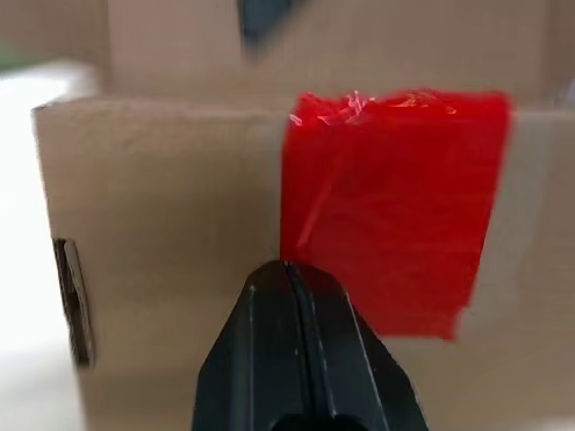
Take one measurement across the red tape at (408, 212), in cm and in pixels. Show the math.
True span ≈ 4.4 cm
Opposite edges: (281, 205), (489, 217)
Apparent span = √((489 − 281)² + (217 − 205)²) = 208 px
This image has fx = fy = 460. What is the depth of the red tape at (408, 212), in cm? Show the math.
Depth = focal length × true span ÷ apparent span = 460 × 4.4 ÷ 208 = 9.7 cm
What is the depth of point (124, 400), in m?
0.111
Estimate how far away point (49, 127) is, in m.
0.088
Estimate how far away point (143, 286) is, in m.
0.100
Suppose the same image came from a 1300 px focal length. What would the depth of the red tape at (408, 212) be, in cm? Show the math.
Depth = focal length × true span ÷ apparent span = 1300 × 4.4 ÷ 208 = 27.5 cm
